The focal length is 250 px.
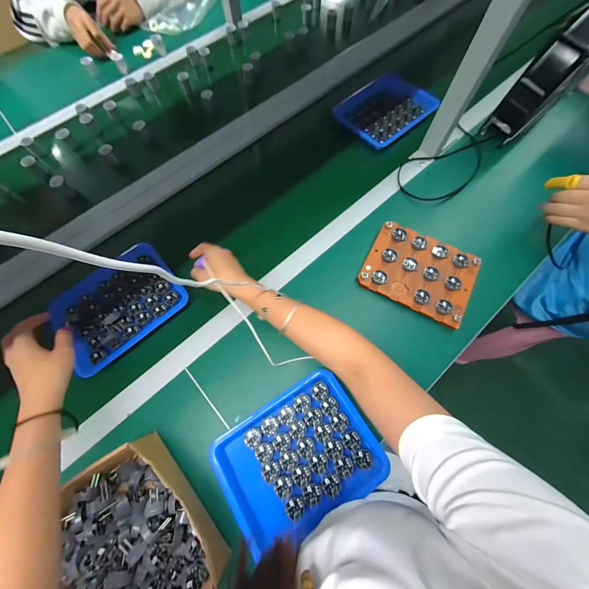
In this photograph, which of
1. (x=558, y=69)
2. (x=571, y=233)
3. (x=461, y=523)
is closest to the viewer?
(x=461, y=523)

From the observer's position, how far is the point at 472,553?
0.467 ft

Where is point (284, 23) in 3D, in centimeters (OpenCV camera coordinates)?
(-3.1, -86.2, 79.7)

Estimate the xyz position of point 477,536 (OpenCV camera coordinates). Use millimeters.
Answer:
(105, 139, 144)

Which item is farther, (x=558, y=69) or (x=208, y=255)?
(x=558, y=69)

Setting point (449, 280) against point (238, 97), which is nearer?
point (449, 280)

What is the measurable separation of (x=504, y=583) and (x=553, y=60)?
0.706m

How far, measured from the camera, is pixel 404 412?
0.253m

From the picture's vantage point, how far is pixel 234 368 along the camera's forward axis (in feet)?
1.465

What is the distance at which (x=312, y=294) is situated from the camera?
1.595 feet

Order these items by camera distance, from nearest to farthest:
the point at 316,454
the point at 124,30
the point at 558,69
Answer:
the point at 316,454
the point at 558,69
the point at 124,30

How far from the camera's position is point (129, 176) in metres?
0.618

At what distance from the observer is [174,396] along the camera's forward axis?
0.422 m

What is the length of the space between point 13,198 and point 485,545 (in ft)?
3.212

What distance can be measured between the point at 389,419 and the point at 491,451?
0.091 m

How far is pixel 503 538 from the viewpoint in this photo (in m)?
0.135

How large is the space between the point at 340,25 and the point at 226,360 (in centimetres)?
102.6

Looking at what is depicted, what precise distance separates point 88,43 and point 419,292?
1.052 meters

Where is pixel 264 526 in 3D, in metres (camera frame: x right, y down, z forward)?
(-0.042, 0.322, 0.347)

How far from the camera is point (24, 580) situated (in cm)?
22.3

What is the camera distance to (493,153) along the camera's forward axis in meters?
0.577

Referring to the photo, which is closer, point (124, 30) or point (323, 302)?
point (323, 302)

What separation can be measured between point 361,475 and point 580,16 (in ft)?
2.591
